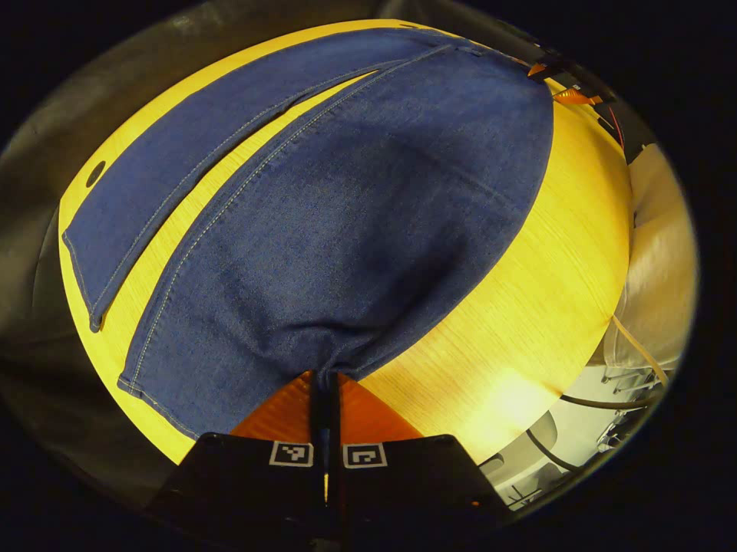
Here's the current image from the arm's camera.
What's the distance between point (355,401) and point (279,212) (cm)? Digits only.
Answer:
13.8
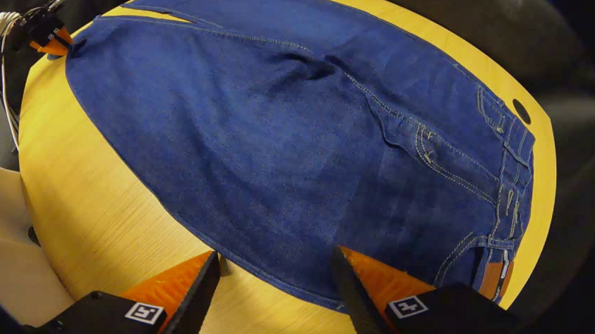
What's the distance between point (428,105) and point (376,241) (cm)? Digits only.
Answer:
15.9
